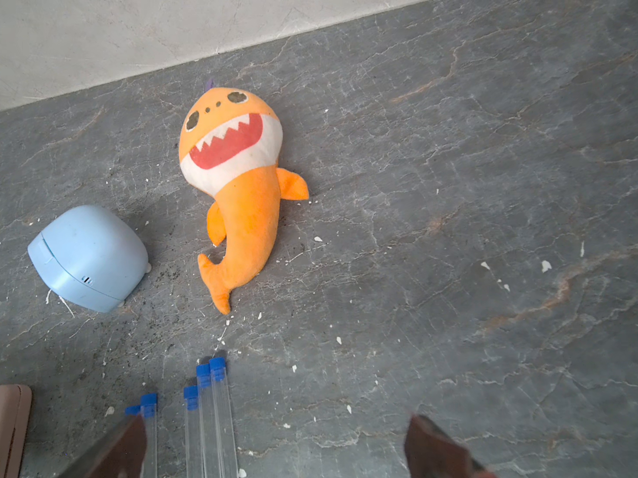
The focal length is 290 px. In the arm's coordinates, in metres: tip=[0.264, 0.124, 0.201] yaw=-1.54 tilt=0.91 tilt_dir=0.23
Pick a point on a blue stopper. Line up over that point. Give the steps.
Blue stopper: at (217, 363)
Where the gripper would land: (330, 411)
Gap right in the picture ≈ -0.110 m
Gap up in the picture ≈ 0.040 m
Picture right, in the arm's axes = (cos(yaw), sin(yaw)) = (cos(-1.54), sin(-1.54)) = (0.031, -1.000)
Picture up, in the arm's axes = (-sin(yaw), cos(yaw)) = (1.000, 0.031)
Move = gap right · picture right + gap up · picture up = -0.110 · (0.031, -1.000) + 0.040 · (1.000, 0.031) = (0.037, 0.111) m
Goal = tip + move = (0.264, 0.124) + (0.037, 0.111) = (0.301, 0.235) m
Distance to move = √(0.037² + 0.111²) = 0.117 m
Already lined up (within 0.02 m)? 0.117 ≥ 0.02, so no
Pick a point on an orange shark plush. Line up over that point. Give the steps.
Orange shark plush: at (231, 133)
Where the gripper would land: (330, 411)
Gap right in the picture ≈ -0.077 m
Gap up in the picture ≈ 0.237 m
Picture right, in the arm's axes = (cos(yaw), sin(yaw)) = (cos(-1.54), sin(-1.54)) = (0.031, -1.000)
Picture up, in the arm's axes = (-sin(yaw), cos(yaw)) = (1.000, 0.031)
Move = gap right · picture right + gap up · picture up = -0.077 · (0.031, -1.000) + 0.237 · (1.000, 0.031) = (0.235, 0.084) m
Goal = tip + move = (0.264, 0.124) + (0.235, 0.084) = (0.499, 0.208) m
Distance to move = √(0.235² + 0.084²) = 0.250 m
Already lined up (within 0.02 m)? 0.250 ≥ 0.02, so no
